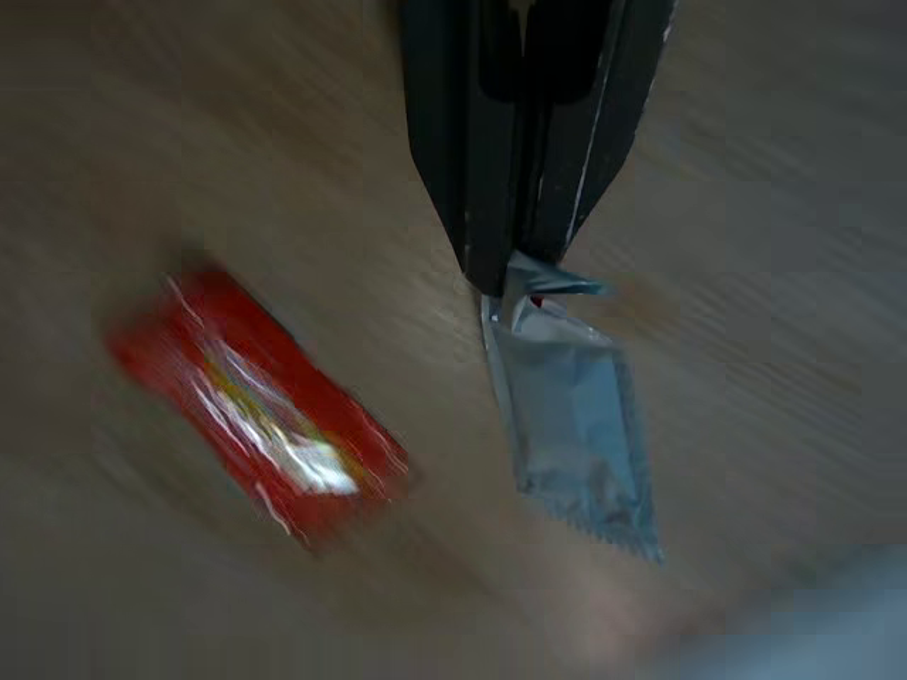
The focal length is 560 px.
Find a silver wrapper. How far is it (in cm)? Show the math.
Position in the image: (573, 411)
Endpoints: (507, 426), (634, 396)
Apparent size = sqrt((634 - 507)**2 + (426 - 396)**2) = 130 px
Actual size ~ 3.2 cm
Depth = focal length * actual size / apparent size = 560 * 3.2 / 130 = 13.8 cm
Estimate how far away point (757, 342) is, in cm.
14.4
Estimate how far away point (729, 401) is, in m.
0.149
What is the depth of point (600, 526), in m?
0.155
